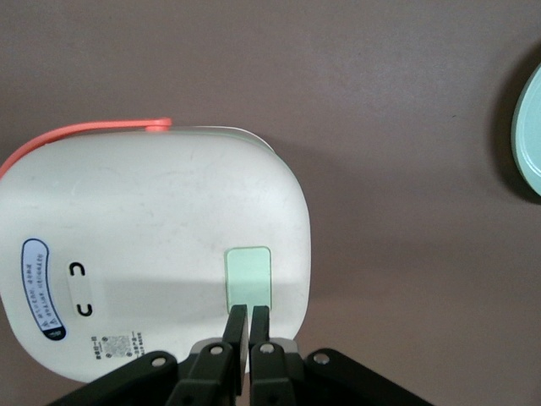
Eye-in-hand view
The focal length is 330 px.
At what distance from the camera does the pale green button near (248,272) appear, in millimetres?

183

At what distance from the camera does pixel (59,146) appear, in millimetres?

175

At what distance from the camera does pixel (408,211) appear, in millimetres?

376

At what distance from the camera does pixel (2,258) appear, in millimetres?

175

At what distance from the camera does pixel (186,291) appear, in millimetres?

183

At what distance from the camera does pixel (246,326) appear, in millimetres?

143

